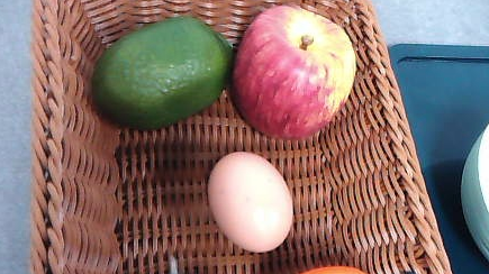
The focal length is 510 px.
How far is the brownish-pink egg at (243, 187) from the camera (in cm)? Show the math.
Actual span ≈ 5.7 cm
Opposite edges: (227, 155), (274, 249)
Apparent span = √((274 - 227)² + (249 - 155)²) = 105 px
Depth = focal length · actual span / apparent span = 510 · 5.7 / 105 = 27.7 cm
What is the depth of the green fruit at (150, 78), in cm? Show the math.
Actual span ≈ 8.0 cm
Opposite edges: (98, 105), (226, 41)
Apparent span = √((226 - 98)² + (105 - 41)²) = 143 px
Depth = focal length · actual span / apparent span = 510 · 8.0 / 143 = 28.5 cm
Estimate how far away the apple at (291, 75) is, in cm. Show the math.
Actual span ≈ 7.5 cm
Opposite edges: (268, 134), (316, 15)
Apparent span = √((316 - 268)² + (134 - 15)²) = 128 px
Depth = focal length · actual span / apparent span = 510 · 7.5 / 128 = 29.9 cm
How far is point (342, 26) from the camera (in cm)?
33.5
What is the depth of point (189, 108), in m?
0.289
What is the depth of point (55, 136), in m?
0.236
